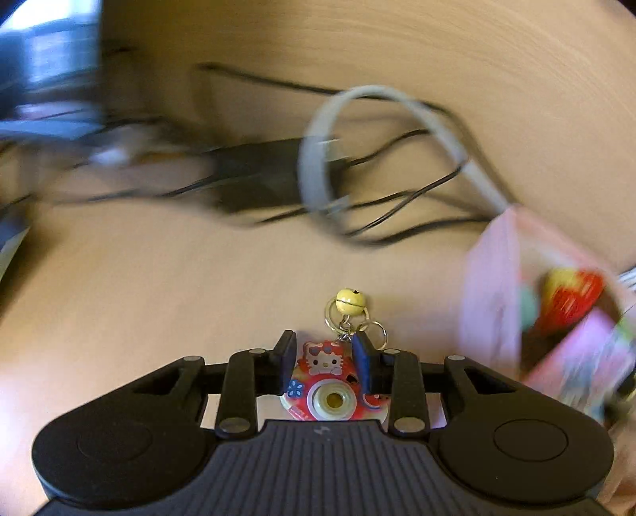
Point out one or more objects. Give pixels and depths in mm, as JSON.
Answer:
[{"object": "wooden worktop", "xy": [159, 278], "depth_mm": 188}, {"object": "pink box", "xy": [500, 286], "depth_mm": 163}]

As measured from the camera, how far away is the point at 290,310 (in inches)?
7.52

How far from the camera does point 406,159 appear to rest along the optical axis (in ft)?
0.76

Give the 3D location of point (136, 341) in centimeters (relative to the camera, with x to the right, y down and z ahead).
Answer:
(-12.0, 4.6, 15.9)

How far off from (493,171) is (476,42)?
0.11 meters

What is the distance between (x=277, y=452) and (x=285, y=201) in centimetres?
18.6

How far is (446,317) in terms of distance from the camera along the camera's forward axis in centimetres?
20.3

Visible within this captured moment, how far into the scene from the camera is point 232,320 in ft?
0.59

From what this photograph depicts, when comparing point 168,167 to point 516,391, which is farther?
point 168,167

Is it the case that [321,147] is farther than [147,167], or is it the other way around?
[147,167]

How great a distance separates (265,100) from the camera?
0.727 feet

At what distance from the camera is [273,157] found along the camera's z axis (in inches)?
8.44

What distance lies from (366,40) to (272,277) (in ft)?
0.61

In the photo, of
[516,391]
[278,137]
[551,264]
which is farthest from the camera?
[278,137]

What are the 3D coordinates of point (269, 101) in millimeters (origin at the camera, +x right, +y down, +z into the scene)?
(-47, -144, 222)

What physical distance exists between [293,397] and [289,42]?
0.784 feet

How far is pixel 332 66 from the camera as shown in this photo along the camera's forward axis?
0.19 m

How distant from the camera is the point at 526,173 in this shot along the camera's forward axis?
0.19 meters
